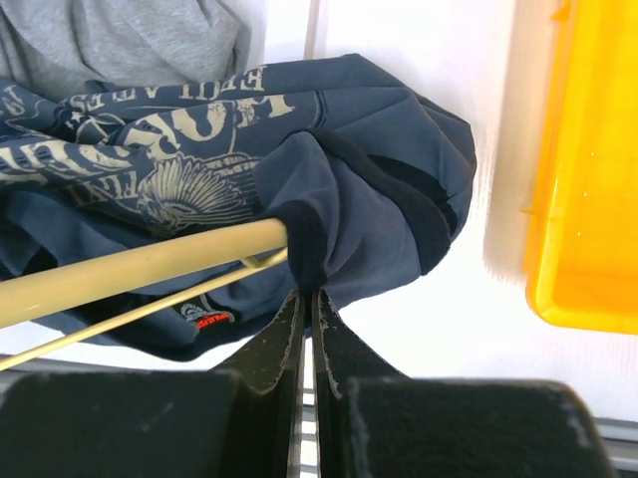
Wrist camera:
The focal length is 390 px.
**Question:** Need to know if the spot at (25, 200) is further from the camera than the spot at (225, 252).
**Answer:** Yes.

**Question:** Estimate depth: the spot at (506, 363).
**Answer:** Approx. 0.296 m.

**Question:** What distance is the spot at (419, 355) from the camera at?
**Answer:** Approx. 0.306 m.

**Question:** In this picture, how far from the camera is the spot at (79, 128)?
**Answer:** Approx. 0.261 m.

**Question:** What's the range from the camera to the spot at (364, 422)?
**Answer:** Approx. 0.032 m.

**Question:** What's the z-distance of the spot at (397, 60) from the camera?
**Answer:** Approx. 0.276 m.

